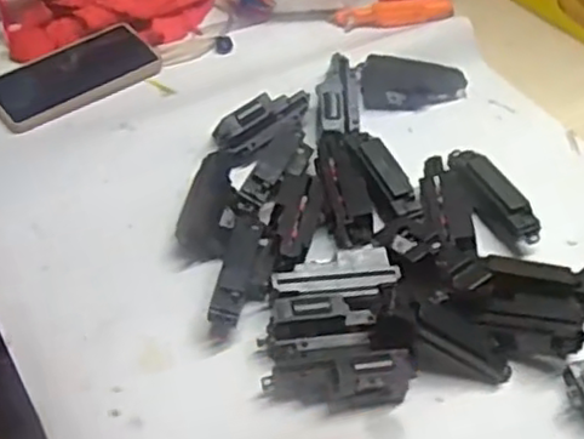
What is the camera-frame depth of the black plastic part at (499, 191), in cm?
63.9
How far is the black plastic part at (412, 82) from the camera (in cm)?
73.2
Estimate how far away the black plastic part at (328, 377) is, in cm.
52.9
